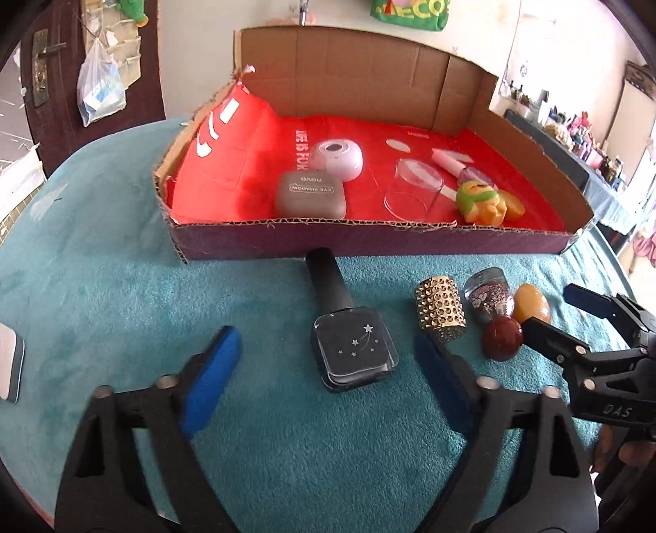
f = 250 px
For this image, determine the depth of the point at (338, 421). In mm, please. Reply in plain English.
The point at (338, 421) has a depth from the camera of 97 millimetres.
Need depth of the point at (149, 83) from the camera. In mm, please. Reply in plain English.
The distance from the camera to the point at (149, 83) is 730 millimetres.
whats closer to the camera the point at (303, 367) or the point at (286, 188)
Reply in plain English.
Weighing the point at (303, 367) against the point at (286, 188) for camera distance, the nearer is the point at (303, 367).
The point at (397, 210) is how far from the camera? In mm, please. Reply in plain English.
Looking through the camera, the point at (397, 210) is about 189 millimetres away.
How much further from the lens than the point at (272, 396) is the point at (303, 148)? In mm, please. Reply in plain English.
Taking the point at (272, 396) as the reference, the point at (303, 148) is farther away by 144 millimetres.
